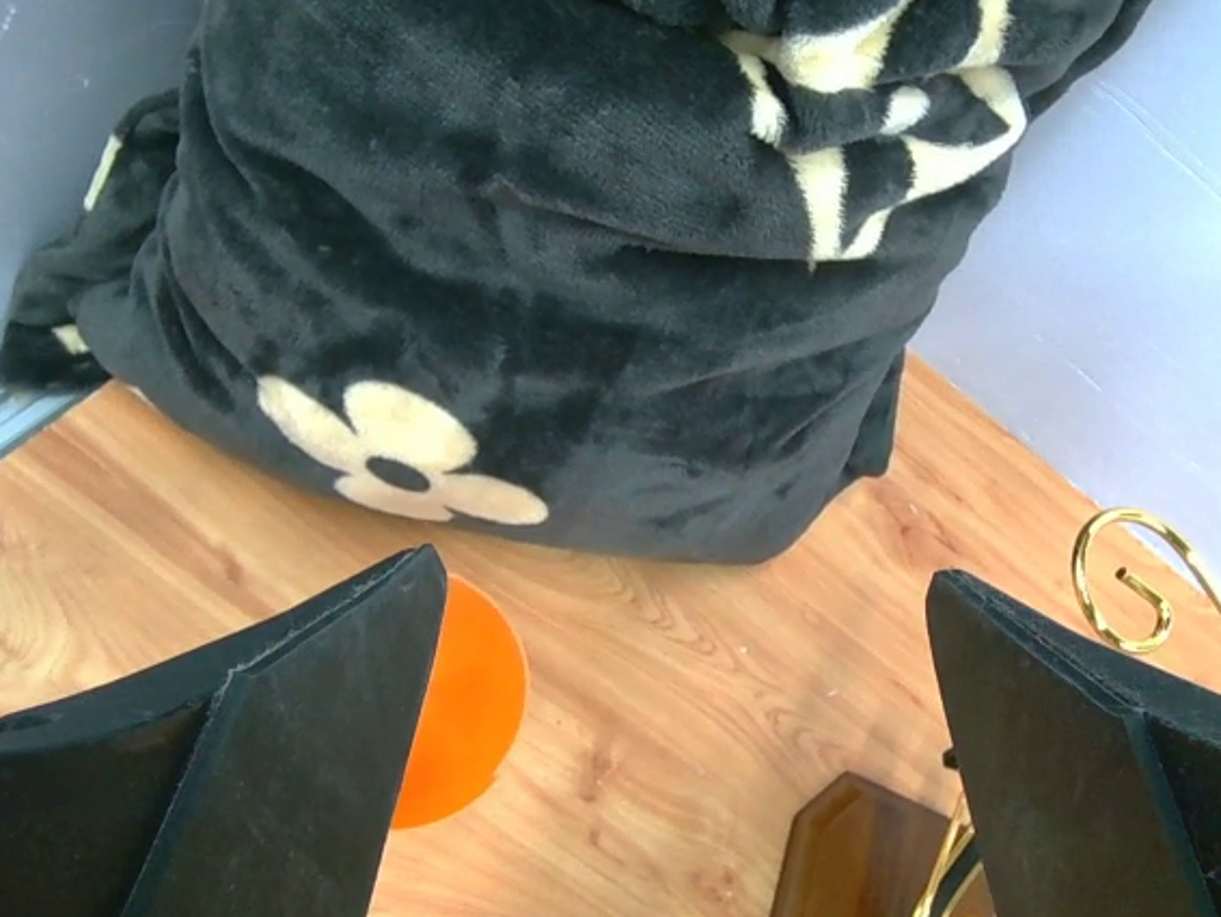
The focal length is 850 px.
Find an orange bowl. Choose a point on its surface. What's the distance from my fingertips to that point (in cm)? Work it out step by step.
Where the fingertips would meet: pixel (680, 582), depth ~ 14.9 cm
Orange bowl: pixel (477, 695), depth ~ 28.5 cm
Forward = object depth - fingertip depth = 28.5 - 14.9 = 13.6 cm
Right of the fingertips ~ -6.9 cm
Down from the fingertips ~ 5.5 cm
Total distance = sqrt(forward**2 + right**2 + down**2) = sqrt(13.6**2 + (-6.9)**2 + 5.5**2) = 16.2 cm
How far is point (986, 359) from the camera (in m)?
0.653
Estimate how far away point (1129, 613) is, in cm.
66.0
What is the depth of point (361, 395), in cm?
31.2
